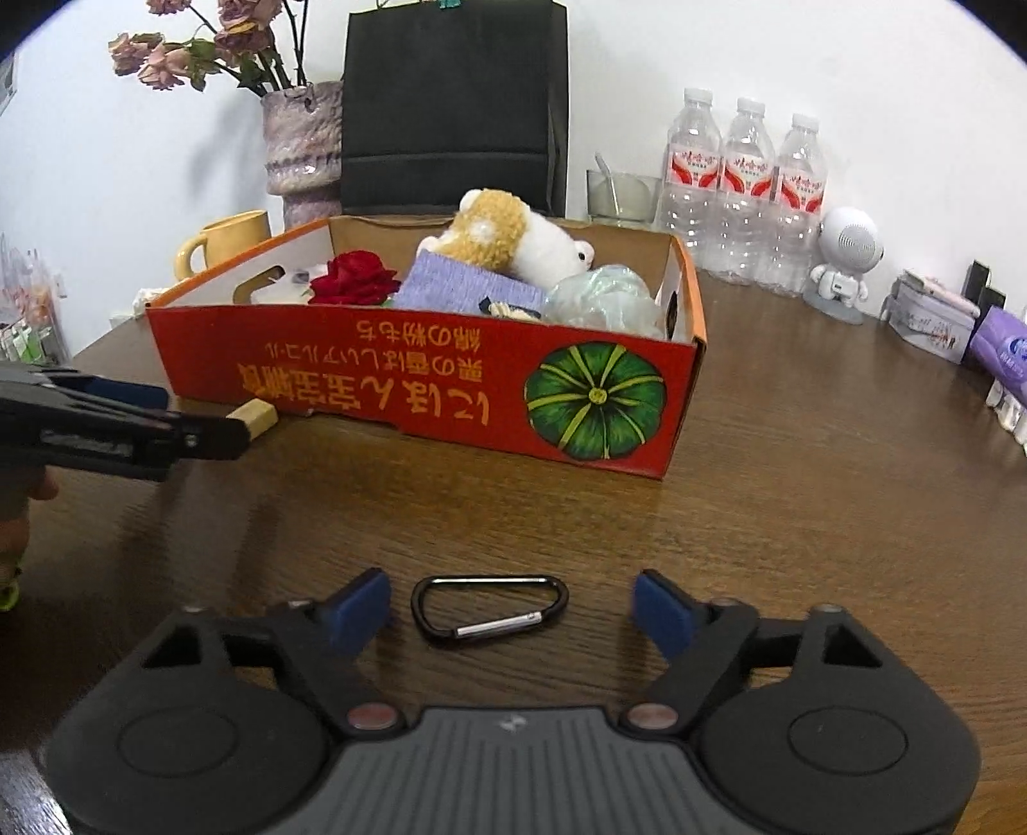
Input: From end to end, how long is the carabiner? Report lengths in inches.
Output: 2.1
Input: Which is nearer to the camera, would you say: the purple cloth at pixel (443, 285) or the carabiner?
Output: carabiner
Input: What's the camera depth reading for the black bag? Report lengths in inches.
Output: 15.6
